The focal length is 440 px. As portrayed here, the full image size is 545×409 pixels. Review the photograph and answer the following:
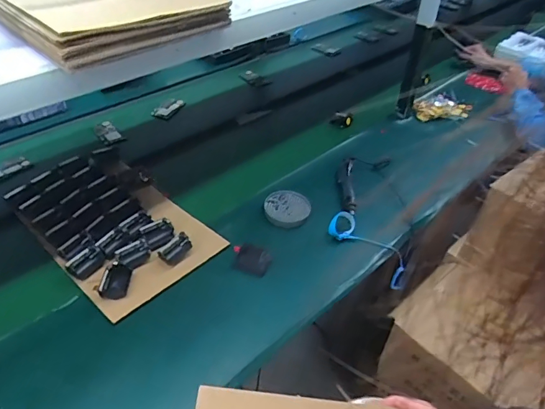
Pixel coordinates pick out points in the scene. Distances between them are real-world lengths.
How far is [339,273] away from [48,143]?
911 millimetres

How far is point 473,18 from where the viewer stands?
1.913m

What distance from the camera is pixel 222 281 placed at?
92.6cm

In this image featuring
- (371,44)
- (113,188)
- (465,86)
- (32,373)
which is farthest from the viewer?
(371,44)

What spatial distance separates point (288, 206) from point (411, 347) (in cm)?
47.6

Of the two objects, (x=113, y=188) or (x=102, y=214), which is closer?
(x=102, y=214)

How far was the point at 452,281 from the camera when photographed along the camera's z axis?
116.8cm

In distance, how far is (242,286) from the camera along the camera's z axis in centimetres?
92.3

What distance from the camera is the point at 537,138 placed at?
1322 mm

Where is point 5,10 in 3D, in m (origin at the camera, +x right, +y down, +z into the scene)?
(-0.415, -0.301, 0.680)

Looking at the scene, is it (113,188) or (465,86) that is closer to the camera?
(113,188)

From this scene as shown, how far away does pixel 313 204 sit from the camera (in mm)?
1118

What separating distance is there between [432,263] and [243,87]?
3.162 feet

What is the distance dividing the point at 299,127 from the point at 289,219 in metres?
0.494

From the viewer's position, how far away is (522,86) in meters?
1.456

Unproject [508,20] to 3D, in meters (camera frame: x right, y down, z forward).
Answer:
(0.987, -0.772, 1.834)

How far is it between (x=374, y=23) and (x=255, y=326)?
64.93 inches

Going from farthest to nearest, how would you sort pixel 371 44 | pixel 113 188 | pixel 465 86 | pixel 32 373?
1. pixel 371 44
2. pixel 465 86
3. pixel 113 188
4. pixel 32 373

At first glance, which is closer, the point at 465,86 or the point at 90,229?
the point at 90,229

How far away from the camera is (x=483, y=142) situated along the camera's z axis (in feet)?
4.408

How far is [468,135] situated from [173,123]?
98.4 centimetres

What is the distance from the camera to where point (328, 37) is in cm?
190.5

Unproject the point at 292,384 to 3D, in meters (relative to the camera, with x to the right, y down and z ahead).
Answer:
(0.064, 0.582, 1.417)
